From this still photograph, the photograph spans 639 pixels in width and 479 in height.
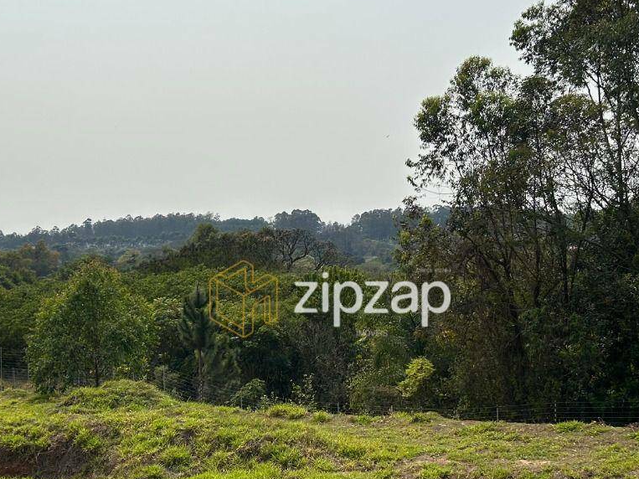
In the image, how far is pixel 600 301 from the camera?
56.6 ft

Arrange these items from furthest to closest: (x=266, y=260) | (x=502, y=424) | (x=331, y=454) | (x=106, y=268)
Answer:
(x=266, y=260) > (x=106, y=268) > (x=502, y=424) > (x=331, y=454)

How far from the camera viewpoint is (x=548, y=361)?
17466 mm

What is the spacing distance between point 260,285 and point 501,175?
1844cm

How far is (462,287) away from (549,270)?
228 cm

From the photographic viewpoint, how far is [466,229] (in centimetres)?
1851

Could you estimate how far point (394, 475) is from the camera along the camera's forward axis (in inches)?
350

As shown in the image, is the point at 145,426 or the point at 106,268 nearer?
the point at 145,426

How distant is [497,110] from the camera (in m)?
18.3

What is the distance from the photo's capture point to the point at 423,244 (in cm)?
1912

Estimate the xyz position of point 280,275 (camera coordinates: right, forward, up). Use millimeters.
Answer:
(-2126, 38213, -2021)

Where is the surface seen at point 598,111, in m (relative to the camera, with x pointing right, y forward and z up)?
(6.64, 17.13, 3.03)

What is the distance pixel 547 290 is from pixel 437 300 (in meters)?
3.11

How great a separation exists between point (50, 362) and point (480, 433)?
1286 cm

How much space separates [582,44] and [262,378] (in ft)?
64.0

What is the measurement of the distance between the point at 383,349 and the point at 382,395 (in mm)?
1604

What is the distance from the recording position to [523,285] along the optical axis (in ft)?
61.5

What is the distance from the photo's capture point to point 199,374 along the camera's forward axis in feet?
86.4

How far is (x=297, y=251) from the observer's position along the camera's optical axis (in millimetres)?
57347

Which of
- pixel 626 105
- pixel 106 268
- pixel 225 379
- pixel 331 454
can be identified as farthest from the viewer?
pixel 225 379

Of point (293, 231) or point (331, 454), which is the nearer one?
point (331, 454)

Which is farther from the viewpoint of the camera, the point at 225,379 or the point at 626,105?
the point at 225,379

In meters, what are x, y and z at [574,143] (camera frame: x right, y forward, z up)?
(6.10, 17.14, 2.28)
